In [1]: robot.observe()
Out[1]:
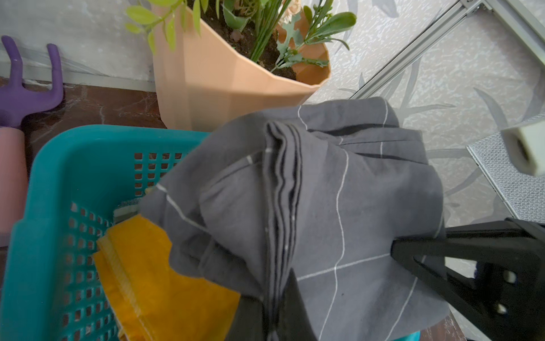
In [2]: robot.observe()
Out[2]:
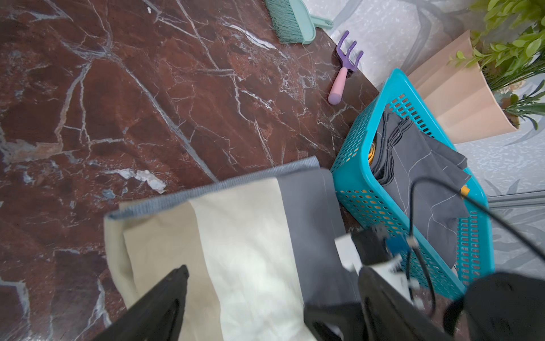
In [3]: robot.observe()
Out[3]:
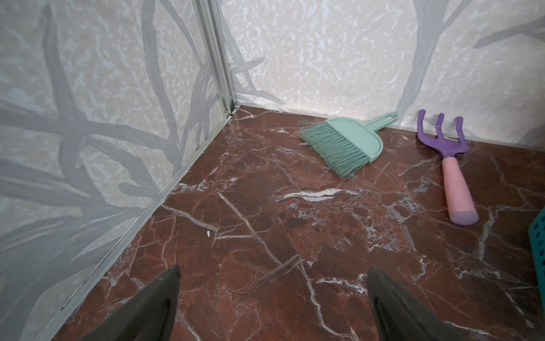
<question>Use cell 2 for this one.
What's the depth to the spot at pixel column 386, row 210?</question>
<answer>about 25.5 cm</answer>
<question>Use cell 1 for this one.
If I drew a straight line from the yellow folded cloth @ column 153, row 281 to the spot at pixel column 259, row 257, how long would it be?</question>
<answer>about 11.2 cm</answer>
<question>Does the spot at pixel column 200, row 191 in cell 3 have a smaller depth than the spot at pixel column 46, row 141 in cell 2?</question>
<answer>no</answer>
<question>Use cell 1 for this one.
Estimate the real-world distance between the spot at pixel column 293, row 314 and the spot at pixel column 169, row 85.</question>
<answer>about 21.2 cm</answer>
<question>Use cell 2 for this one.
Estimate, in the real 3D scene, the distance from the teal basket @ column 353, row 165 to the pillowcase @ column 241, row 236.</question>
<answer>about 16.7 cm</answer>
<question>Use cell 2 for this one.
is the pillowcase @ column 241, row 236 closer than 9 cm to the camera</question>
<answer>no</answer>
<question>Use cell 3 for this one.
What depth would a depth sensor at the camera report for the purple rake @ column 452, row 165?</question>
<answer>about 27.9 cm</answer>
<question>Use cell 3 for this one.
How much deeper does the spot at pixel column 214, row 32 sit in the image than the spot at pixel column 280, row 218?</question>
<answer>about 11.5 cm</answer>
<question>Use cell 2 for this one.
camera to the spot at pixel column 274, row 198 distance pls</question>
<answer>about 25.5 cm</answer>
